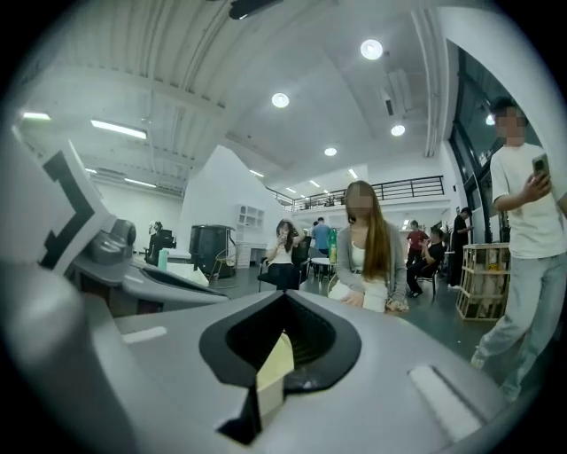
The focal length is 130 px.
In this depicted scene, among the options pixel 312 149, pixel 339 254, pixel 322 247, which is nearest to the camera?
pixel 339 254

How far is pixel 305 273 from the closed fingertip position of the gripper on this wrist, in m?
1.635

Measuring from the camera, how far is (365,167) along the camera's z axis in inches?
222.66

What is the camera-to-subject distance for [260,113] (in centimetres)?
425.4

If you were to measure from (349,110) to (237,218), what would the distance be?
17.551ft

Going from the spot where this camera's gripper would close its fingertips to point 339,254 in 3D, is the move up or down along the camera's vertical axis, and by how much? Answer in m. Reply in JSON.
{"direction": "down", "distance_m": 0.136}

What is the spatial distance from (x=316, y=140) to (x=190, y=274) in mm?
6571

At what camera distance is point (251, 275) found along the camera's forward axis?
116.52 inches

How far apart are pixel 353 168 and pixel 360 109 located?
328.4cm

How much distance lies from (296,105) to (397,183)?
497.5 cm

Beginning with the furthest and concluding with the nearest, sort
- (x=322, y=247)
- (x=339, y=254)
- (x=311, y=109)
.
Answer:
(x=311, y=109) > (x=322, y=247) > (x=339, y=254)

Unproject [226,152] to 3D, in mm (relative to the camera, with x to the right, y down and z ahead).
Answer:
(-1871, -2312, 3693)

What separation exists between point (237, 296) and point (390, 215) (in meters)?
6.257

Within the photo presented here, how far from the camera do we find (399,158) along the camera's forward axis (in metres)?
4.311

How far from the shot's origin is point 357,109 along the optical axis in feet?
11.334

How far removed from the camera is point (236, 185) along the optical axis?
395.2cm

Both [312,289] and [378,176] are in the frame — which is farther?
[378,176]

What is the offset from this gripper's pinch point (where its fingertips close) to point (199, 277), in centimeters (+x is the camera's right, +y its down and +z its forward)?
(-72.0, 38.2, 86.8)

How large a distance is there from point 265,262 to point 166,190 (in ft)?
16.758

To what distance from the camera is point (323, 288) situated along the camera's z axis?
241.6cm

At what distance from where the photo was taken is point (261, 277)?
1.478 meters

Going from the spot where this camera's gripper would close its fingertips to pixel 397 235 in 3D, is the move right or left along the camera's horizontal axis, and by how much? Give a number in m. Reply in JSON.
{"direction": "right", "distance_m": 0.661}

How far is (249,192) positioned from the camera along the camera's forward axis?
428.2 cm

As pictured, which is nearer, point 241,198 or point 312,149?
point 241,198

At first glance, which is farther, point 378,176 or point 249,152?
point 249,152

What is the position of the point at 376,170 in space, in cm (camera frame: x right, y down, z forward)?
(411.1, -250.5, 517.7)

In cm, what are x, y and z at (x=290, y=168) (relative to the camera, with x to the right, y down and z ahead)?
(26.1, -349.7, 787.4)
